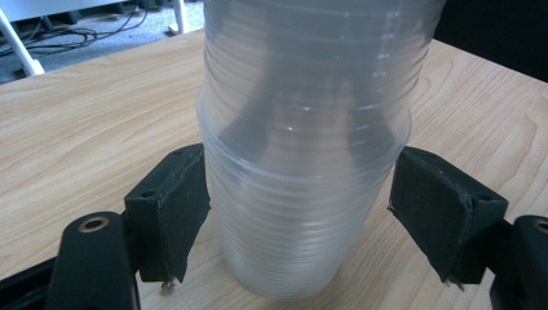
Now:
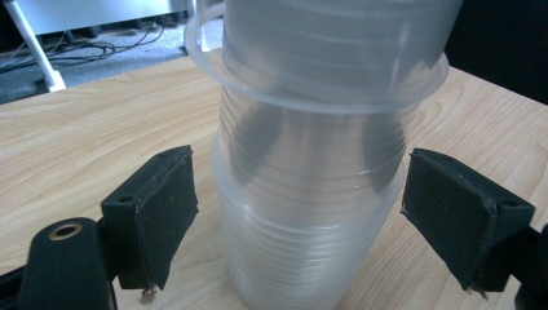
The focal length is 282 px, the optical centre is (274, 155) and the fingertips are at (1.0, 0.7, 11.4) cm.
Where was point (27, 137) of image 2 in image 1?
[3, 125]
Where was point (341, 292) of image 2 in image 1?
[336, 266]
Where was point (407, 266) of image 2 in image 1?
[398, 241]
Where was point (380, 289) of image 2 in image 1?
[372, 264]
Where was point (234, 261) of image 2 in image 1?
[228, 240]
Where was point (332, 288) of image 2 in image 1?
[329, 260]
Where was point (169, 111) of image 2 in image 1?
[154, 94]
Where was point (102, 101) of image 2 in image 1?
[82, 86]
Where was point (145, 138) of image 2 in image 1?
[129, 123]
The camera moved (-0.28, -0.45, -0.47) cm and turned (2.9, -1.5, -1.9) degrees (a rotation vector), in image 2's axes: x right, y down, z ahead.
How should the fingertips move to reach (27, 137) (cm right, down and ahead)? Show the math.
Same point in image 1: (3, 125)
Lens distortion: small
Without the rotation = (3, 125) rotated by (-2.9, 1.5, 1.9) degrees = (19, 131)
Shift in x = 19 − 27 = -8 px, too small to triangulate
Estimated depth ≈ 23.6 cm
Right of the camera ≈ -20.9 cm
Down from the camera ≈ -1.5 cm
Offset = (right, down, depth) − fingertips = (-20.9, -1.5, 23.6) − (1.0, 0.7, 11.4) = (-21.9, -2.2, 12.2) cm
Would closing now pinch that exact spot? no
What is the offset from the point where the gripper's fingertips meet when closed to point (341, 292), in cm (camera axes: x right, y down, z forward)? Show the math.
Same point in image 1: (336, 266)
Lens distortion: small
Without the rotation = (336, 266) rotated by (-2.9, 1.5, 1.9) degrees = (341, 286)
Shift in y = 286 − 292 = -6 px, too small to triangulate
Estimated depth ≈ 14.3 cm
Right of the camera = (x − centre x) × depth ÷ focal length = (341 − 274) × 14.3 ÷ 282 = 3.4 cm
Down from the camera = (y − centre y) × depth ÷ focal length = (292 − 155) × 14.3 ÷ 282 = 6.9 cm
Offset = (right, down, depth) − fingertips = (3.4, 6.9, 14.3) − (1.0, 0.7, 11.4) = (2.4, 6.2, 2.9) cm
Would closing now pinch that exact spot? no
